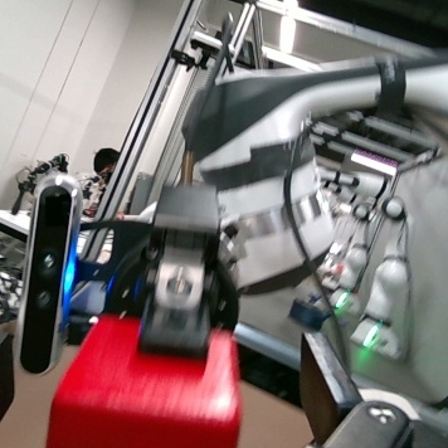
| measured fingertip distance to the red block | 0.066 meters |
